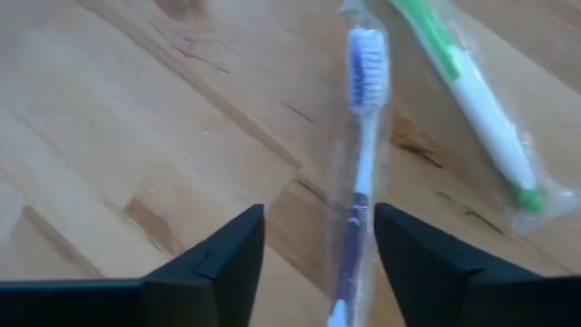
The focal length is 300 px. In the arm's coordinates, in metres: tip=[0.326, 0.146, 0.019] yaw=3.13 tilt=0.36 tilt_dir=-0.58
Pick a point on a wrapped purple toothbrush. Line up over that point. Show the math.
Wrapped purple toothbrush: at (364, 173)
Spot straight below the gripper: (337, 194)
Offset right in the picture ≈ 0.012 m
Offset up in the picture ≈ 0.011 m
Picture right, in the arm's axes = (cos(yaw), sin(yaw)) = (cos(3.13), sin(3.13)) = (-1.000, 0.012)
Picture up, in the arm's axes = (-sin(yaw), cos(yaw)) = (-0.012, -1.000)
Move = offset right * picture right + offset up * picture up = 0.012 * (-1.000, 0.012) + 0.011 * (-0.012, -1.000) = (-0.012, -0.011) m
New position = tip + move = (0.326, 0.146) + (-0.012, -0.011) = (0.314, 0.135) m
Length of the move = sqrt((-0.012)^2 + (-0.011)^2) = 0.016 m
Lined up to begin with (within 0.02 m)? 0.016 < 0.02, so yes
